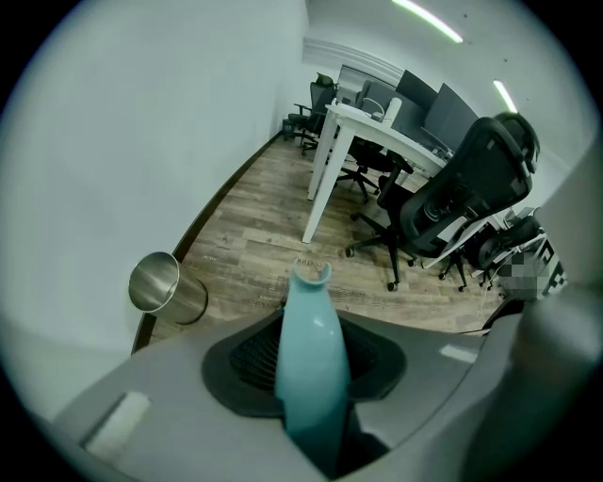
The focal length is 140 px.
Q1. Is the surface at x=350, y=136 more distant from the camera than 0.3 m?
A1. yes

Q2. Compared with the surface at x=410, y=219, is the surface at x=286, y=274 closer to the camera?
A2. no

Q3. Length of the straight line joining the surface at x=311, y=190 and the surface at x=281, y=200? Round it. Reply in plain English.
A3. The surface at x=281, y=200 lies at a distance from the surface at x=311, y=190 of about 0.27 m.

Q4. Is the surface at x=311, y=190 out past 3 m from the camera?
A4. no

